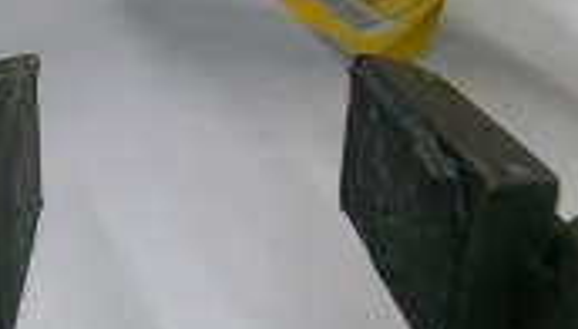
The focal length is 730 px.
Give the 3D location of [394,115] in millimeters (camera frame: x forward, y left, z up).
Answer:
(94, -12, 6)

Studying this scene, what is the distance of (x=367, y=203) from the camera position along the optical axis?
0.10m

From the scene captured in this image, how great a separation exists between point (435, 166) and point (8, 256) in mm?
48

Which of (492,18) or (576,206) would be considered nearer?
(576,206)

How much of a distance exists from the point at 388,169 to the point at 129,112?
0.16m

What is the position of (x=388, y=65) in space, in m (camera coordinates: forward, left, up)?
(0.105, -0.013, 0.014)

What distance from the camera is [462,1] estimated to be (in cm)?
26.9

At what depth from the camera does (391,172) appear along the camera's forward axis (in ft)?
0.32

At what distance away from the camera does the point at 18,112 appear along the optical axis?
8.5 centimetres

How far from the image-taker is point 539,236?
0.08 meters

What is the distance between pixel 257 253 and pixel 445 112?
0.13 meters

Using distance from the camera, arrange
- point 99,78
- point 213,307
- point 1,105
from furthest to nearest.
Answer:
point 99,78
point 213,307
point 1,105

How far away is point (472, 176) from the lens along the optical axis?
79 mm

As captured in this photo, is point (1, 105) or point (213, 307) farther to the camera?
point (213, 307)

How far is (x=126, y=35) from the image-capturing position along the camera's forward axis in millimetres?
259

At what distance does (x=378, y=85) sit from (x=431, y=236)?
0.02 metres

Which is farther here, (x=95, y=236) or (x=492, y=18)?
(x=492, y=18)

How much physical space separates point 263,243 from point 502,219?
14.1 centimetres

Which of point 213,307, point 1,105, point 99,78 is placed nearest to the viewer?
point 1,105

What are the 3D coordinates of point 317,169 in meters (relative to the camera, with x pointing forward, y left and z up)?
(0.230, -0.008, -0.001)

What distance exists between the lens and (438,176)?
85 millimetres

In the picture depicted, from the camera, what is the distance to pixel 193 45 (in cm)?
25.7
